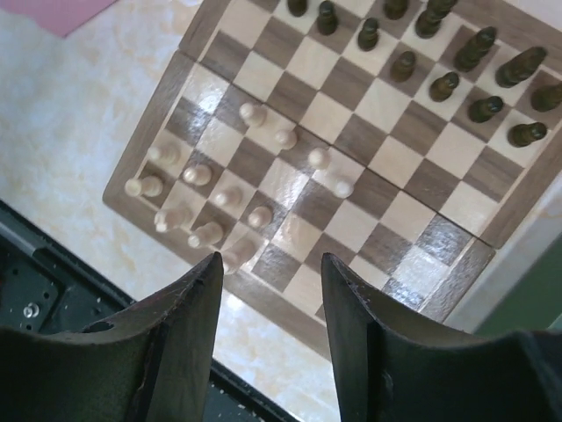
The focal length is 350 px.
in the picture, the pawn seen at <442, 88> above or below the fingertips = Above
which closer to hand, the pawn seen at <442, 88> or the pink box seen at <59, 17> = The pawn
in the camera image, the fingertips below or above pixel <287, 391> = Above
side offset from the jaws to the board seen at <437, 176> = Right: 11.8 centimetres
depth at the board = 24.8 centimetres
